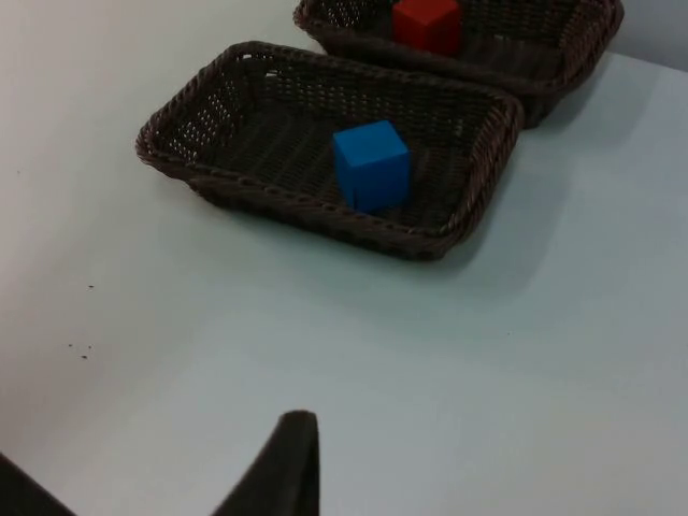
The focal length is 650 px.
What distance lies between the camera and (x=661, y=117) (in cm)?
63.2

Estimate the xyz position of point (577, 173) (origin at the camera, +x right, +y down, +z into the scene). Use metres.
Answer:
(0.209, -0.092, 0.586)

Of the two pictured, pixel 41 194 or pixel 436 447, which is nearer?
pixel 436 447

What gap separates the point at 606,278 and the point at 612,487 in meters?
0.17

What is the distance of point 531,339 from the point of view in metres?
0.47

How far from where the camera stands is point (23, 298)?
0.52 m

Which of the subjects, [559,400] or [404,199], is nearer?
[559,400]

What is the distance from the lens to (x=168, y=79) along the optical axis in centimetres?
72.1

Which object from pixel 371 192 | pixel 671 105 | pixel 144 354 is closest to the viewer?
pixel 144 354

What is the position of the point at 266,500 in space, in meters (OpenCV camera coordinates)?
(-0.010, 0.028, 0.082)

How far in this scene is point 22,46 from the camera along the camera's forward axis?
0.78 meters

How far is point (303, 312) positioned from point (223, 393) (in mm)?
87

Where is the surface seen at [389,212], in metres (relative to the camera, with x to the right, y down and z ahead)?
(0.039, -0.054, 0.544)

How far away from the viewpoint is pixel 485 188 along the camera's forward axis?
0.49m

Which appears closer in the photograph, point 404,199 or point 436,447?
point 436,447

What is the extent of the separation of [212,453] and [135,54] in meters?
0.52

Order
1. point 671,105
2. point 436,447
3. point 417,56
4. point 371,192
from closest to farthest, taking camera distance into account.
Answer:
point 436,447, point 371,192, point 417,56, point 671,105

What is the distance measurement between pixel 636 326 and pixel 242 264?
30.2cm

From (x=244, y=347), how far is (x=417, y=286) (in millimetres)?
141

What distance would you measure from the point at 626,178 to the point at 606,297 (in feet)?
0.46

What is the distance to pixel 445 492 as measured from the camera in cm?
40.0

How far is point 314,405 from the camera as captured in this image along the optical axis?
44.3 centimetres

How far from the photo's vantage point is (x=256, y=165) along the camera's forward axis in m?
0.59
